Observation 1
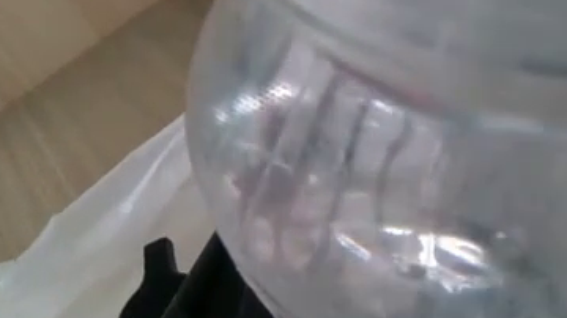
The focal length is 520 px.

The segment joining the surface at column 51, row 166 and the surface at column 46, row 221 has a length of 6 centimeters.
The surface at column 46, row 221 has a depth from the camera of 43 centimeters.
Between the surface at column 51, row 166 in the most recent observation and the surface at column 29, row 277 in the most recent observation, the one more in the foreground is the surface at column 29, row 277 in the most recent observation.
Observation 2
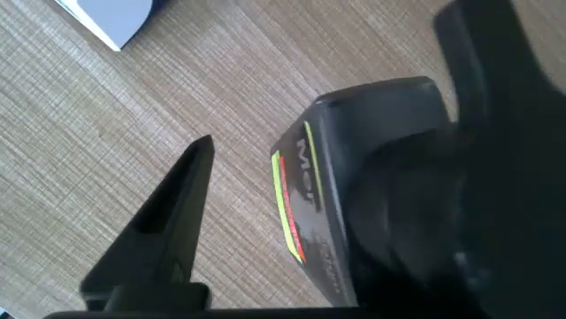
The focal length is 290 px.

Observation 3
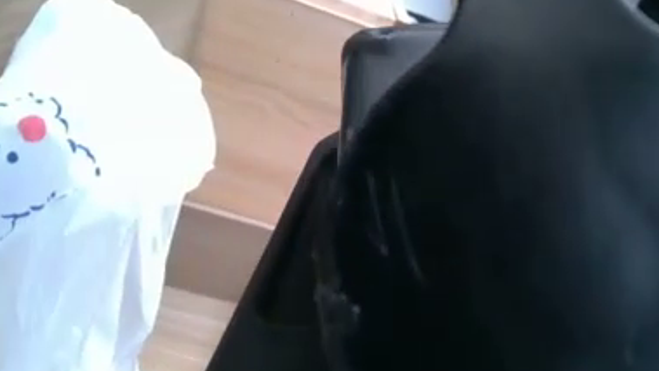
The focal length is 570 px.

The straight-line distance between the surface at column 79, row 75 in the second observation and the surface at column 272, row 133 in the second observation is 11 centimeters.
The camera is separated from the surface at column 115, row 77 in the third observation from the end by 53 centimeters.
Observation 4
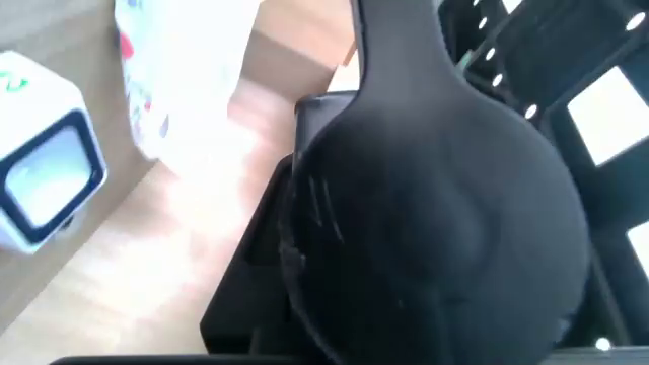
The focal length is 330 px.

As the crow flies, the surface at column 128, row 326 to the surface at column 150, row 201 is 20 centimeters.
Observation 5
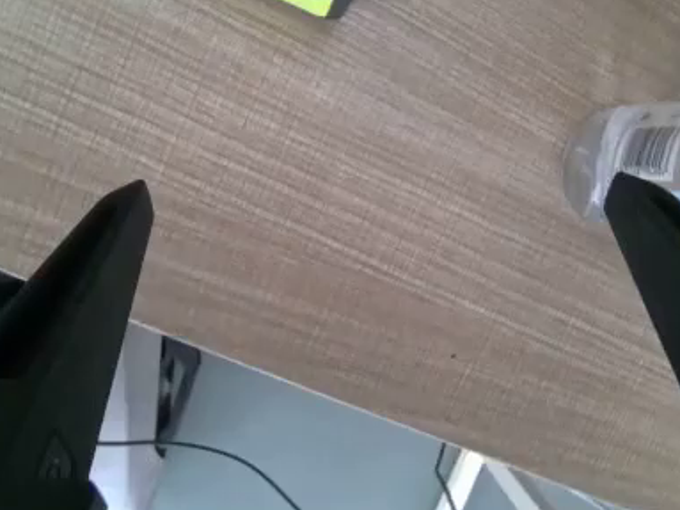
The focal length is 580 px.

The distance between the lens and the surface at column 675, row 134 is 21 centimeters.
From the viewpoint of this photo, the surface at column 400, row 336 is 27 centimeters away.
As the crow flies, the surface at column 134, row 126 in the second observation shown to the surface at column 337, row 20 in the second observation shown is 13 centimeters.
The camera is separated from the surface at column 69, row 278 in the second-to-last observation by 42 centimeters.
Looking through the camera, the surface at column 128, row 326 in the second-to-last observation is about 42 centimeters away.
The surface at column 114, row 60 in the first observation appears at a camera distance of 55 centimeters.
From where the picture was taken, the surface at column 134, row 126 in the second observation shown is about 16 centimeters away.
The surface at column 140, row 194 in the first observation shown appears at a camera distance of 29 centimeters.
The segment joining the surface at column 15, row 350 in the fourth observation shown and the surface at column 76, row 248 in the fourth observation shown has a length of 13 centimeters.
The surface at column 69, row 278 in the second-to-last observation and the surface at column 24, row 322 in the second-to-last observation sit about 6 centimeters from each other.
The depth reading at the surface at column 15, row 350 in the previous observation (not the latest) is 36 centimeters.
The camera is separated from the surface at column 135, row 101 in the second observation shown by 16 centimeters.
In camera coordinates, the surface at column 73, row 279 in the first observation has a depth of 27 centimeters.
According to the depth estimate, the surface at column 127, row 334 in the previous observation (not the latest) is 41 centimeters from the camera.
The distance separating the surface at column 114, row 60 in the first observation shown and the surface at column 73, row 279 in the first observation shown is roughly 33 centimeters.
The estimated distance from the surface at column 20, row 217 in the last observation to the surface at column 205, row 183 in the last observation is 8 centimeters.
